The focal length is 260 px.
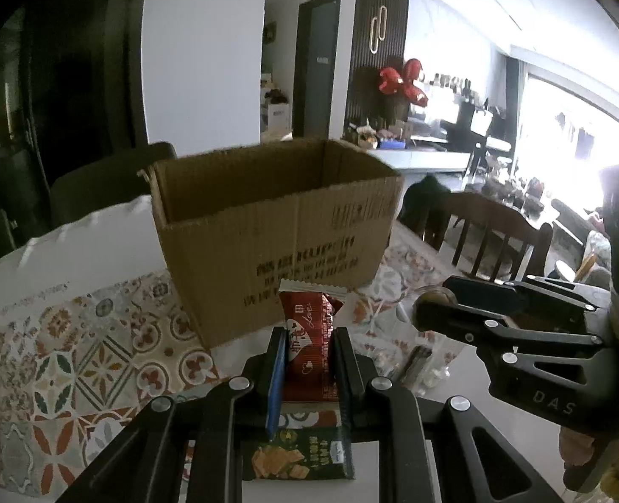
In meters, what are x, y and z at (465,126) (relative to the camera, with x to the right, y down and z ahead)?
(2.156, -1.778, 2.854)

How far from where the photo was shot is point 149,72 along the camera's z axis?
819mm

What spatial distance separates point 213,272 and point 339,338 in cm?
12.2

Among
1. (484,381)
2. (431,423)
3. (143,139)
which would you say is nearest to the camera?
(431,423)

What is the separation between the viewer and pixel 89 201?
460 millimetres

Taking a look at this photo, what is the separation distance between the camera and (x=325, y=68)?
2.418 m

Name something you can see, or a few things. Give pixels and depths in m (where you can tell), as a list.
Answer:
- patterned tile-print cloth [79,353]
- white table [461,370]: 0.234 m
- red snack packet [309,333]: 0.109 m
- open cardboard box [270,226]: 0.193 m
- green cracker packet [298,453]: 0.161 m

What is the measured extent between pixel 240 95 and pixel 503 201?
6.348 ft

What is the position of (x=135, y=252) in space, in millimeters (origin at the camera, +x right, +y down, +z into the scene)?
(-284, -3, 359)

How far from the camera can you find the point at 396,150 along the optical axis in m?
2.291

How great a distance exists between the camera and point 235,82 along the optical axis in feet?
3.530

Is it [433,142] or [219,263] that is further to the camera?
[433,142]

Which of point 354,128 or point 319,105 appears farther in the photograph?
point 319,105

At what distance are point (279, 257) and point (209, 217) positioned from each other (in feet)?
0.242

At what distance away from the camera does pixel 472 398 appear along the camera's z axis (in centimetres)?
20.5

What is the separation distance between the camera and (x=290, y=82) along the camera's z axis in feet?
9.894

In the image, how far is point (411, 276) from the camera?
1.161 feet

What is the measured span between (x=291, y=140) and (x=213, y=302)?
22.2 centimetres
